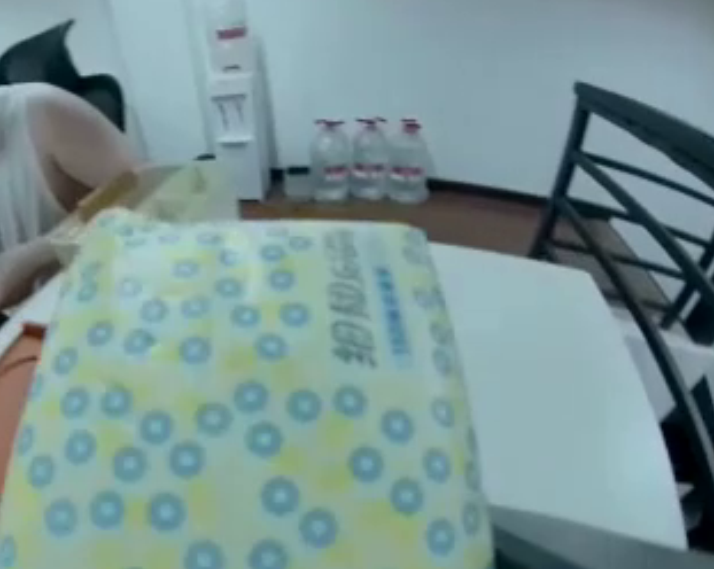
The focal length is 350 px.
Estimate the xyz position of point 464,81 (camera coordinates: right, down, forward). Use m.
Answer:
(0.681, -1.184, 2.010)

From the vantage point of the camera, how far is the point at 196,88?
1974mm

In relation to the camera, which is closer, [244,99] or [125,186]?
[125,186]

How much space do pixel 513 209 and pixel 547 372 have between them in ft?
7.237

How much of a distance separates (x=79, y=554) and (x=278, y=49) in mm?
2436

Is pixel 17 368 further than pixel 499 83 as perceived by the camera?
No

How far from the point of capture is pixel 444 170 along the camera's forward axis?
91.21 inches

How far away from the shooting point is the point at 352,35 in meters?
1.893

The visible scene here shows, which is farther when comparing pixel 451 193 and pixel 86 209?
pixel 451 193

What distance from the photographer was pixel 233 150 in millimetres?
2002

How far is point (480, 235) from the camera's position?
80.44 inches

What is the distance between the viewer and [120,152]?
0.448 m

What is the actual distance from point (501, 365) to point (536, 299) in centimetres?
13.8

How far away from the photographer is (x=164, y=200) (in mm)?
327

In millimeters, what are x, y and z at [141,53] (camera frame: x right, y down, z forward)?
(-1291, -1612, 1820)

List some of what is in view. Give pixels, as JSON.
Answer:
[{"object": "tissue pack", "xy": [246, 515]}]

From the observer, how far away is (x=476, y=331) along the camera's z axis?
0.396m

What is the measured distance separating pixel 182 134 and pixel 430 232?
5.765 ft
